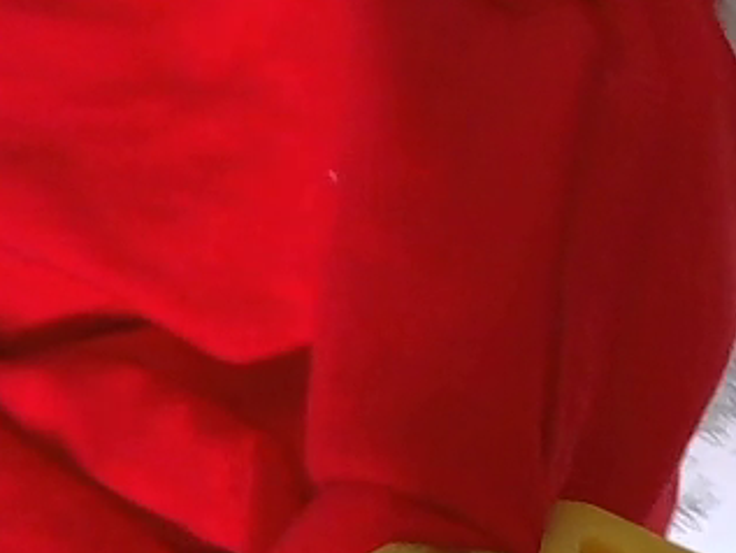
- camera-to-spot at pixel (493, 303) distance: 10.9 centimetres
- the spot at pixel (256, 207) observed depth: 21.1 centimetres
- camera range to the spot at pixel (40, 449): 23.6 centimetres
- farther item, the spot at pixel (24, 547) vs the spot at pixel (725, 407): the spot at pixel (24, 547)
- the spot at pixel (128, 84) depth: 22.3 centimetres
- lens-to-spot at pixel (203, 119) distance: 21.5 centimetres
